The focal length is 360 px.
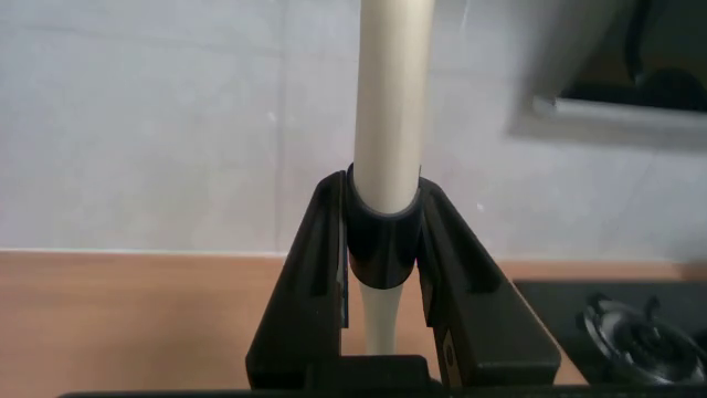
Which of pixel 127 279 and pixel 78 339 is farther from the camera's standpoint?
pixel 127 279

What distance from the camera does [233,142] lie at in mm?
640

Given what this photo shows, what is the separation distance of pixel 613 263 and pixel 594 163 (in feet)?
1.242

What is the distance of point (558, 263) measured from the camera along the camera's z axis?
93.8cm

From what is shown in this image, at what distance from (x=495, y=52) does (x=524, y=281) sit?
1.691ft

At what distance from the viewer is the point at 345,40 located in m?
0.579

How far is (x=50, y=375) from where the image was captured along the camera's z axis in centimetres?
45.4

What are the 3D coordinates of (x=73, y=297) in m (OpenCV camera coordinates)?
(-0.440, 0.149, 0.564)

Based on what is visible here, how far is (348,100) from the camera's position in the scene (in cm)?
63.0

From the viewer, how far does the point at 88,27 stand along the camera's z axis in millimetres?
520

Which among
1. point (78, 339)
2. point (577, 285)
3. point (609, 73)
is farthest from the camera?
point (577, 285)

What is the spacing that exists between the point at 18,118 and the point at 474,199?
2.770ft

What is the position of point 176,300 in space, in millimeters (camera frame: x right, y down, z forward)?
(-291, 160, 596)

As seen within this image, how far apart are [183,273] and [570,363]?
0.713 meters

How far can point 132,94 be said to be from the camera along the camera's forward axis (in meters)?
0.574

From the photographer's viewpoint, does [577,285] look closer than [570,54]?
No

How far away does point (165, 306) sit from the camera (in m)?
0.581
